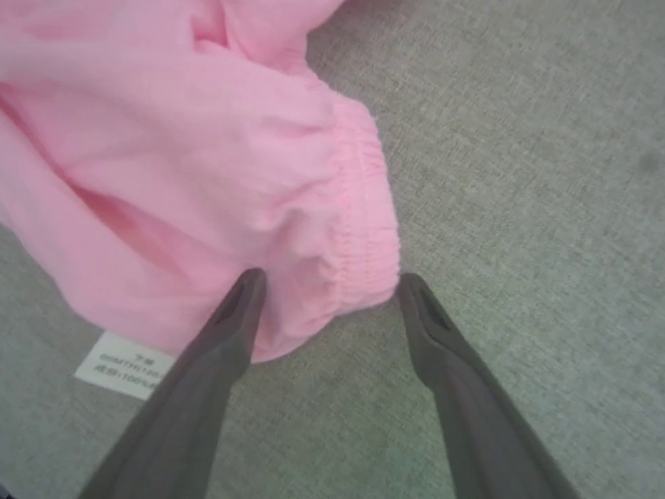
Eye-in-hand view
[request] please estimate depth for pixel (268,438)
[reply] 9.8 centimetres.
[request] Guess how far pixel (364,445) is from the lens.
[reply] It's 9.7 centimetres away.
[request] Judging by depth only, is pixel (329,213) nearer to the viewer than pixel (408,41)?
[reply] Yes
[request] What depth does the camera see pixel (586,39) at?
[reply] Estimated at 11.5 centimetres.
